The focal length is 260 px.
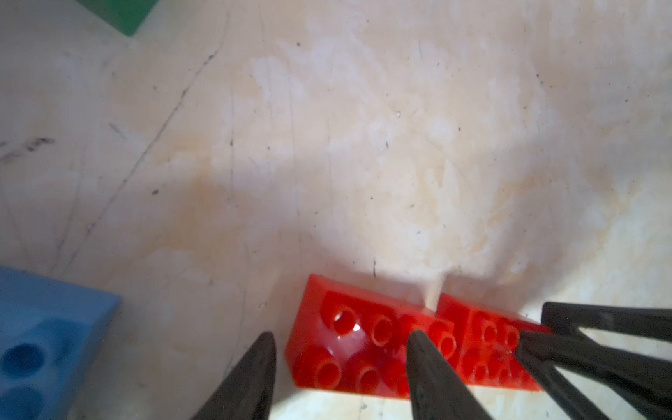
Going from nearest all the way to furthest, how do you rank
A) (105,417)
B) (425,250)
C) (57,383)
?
(57,383) → (105,417) → (425,250)

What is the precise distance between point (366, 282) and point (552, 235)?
0.129 meters

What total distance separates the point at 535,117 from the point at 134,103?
7.75 inches

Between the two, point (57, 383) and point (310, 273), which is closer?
point (57, 383)

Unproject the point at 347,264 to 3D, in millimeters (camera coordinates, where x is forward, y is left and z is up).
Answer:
(110, -5, -21)

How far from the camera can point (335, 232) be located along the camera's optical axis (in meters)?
0.108

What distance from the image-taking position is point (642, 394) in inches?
3.54

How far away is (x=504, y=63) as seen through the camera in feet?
0.463

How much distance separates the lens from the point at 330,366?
0.291 ft

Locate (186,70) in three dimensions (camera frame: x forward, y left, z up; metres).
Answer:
(0.085, 0.049, 0.043)

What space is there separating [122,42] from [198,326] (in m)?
0.088

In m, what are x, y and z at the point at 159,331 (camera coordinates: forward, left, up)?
(0.087, 0.057, -0.037)

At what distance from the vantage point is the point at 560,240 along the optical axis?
163 mm

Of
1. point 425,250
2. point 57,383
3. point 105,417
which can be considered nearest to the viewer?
point 57,383

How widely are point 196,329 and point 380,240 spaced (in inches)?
2.98

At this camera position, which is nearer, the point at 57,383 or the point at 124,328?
the point at 57,383

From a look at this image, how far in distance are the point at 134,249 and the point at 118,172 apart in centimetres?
2.3

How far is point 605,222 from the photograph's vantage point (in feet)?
0.613

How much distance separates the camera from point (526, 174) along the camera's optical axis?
150 millimetres

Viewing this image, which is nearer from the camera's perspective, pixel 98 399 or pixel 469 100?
pixel 98 399

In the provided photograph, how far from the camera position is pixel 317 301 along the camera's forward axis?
0.304ft

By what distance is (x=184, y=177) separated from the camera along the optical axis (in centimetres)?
8.7

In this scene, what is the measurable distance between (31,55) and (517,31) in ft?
0.686
